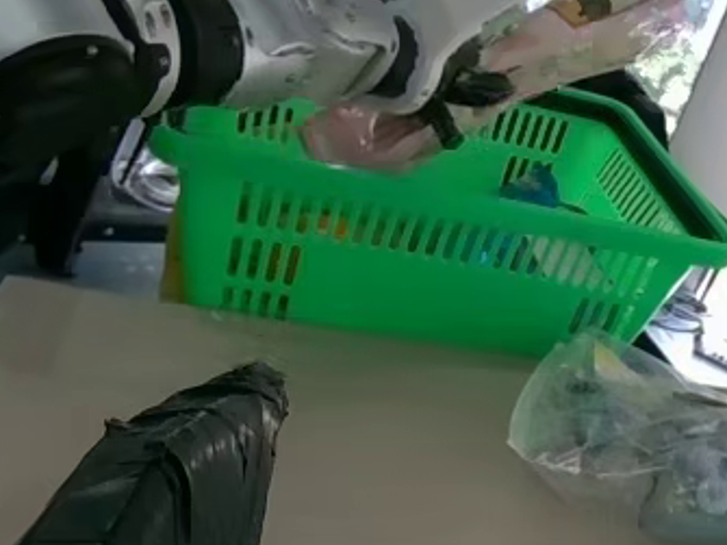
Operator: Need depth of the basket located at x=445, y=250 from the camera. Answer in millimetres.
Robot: 515
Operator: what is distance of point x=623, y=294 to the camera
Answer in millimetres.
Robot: 534
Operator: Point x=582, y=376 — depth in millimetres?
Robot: 476
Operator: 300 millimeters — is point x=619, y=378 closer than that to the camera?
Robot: no
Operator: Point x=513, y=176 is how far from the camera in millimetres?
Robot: 768
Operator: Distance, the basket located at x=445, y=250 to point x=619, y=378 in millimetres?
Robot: 128
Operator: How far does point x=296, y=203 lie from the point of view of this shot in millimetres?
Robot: 490
